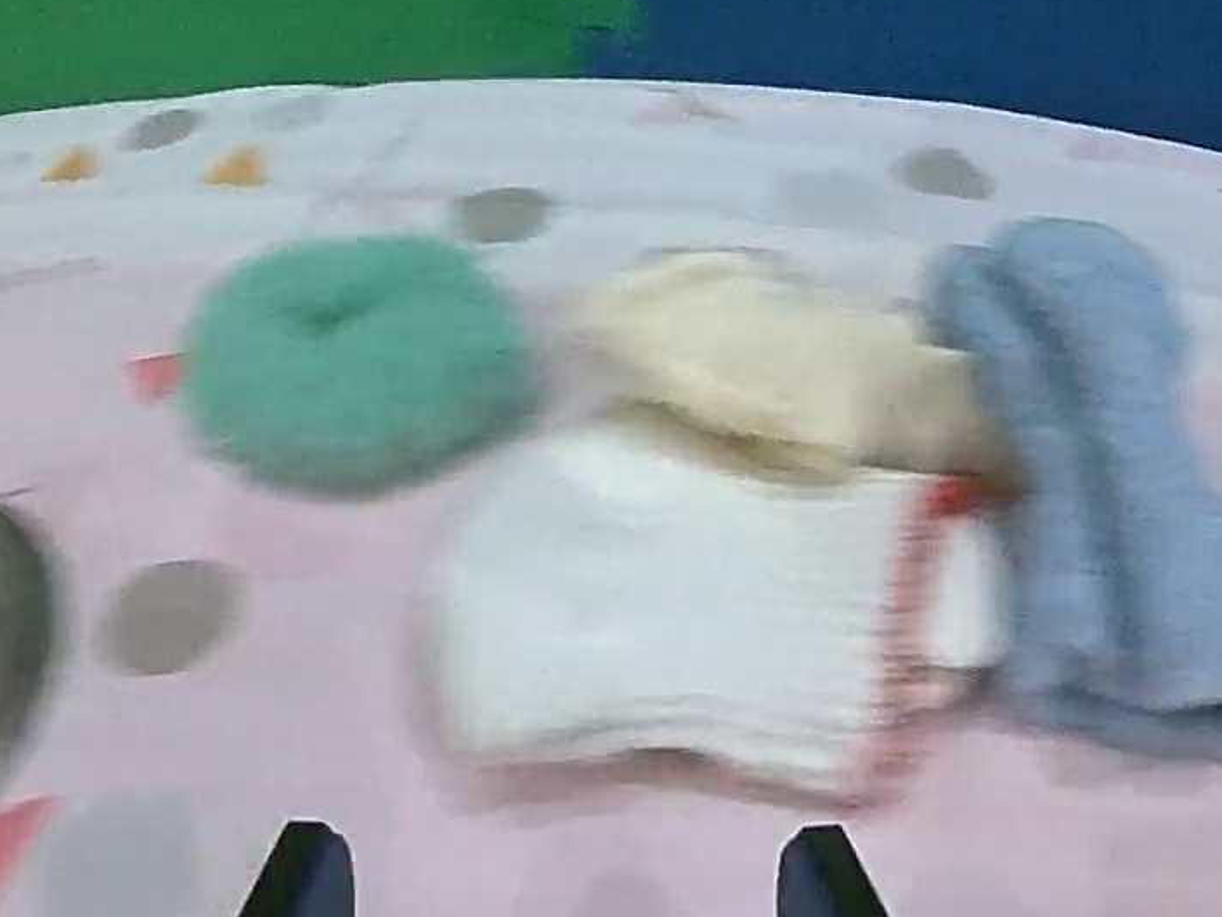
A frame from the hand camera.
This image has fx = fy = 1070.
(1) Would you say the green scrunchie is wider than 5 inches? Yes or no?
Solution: no
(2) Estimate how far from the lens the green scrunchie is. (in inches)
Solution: approximately 8.9 inches
